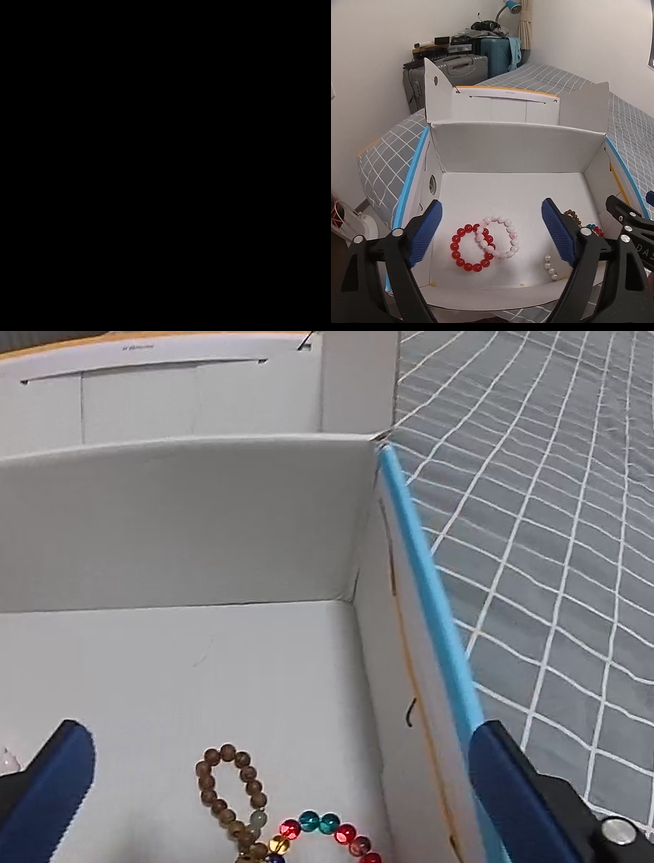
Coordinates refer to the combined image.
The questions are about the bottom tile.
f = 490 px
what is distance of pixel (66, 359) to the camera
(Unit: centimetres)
37.5 cm

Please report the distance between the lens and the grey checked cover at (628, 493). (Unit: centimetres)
46.3 cm

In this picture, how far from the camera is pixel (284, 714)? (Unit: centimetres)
26.1 cm

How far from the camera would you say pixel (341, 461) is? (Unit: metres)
0.229 m

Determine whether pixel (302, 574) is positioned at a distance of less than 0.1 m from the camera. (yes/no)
no

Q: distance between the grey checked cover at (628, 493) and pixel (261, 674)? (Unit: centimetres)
45.2 cm

